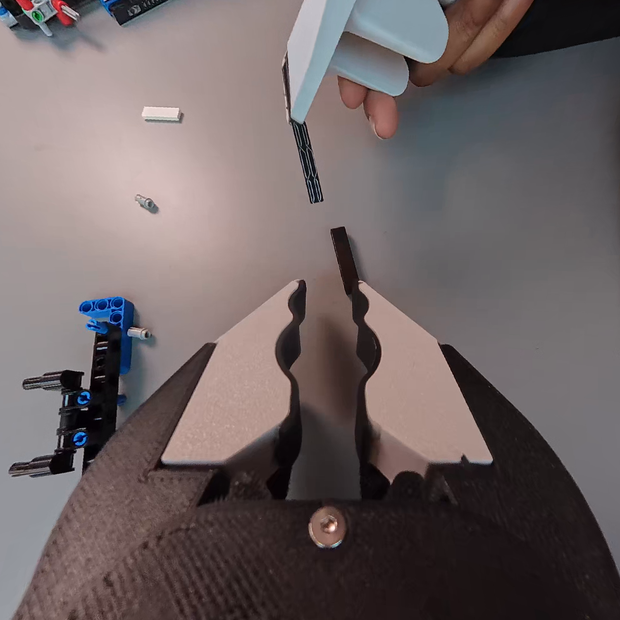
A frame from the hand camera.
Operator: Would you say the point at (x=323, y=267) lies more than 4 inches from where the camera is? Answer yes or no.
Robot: Yes
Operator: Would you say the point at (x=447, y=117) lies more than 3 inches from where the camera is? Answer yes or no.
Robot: Yes
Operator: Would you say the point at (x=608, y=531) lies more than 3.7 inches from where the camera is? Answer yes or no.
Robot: Yes
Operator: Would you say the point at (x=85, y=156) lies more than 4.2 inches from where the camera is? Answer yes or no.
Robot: Yes
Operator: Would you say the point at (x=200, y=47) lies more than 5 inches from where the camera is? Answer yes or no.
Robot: Yes
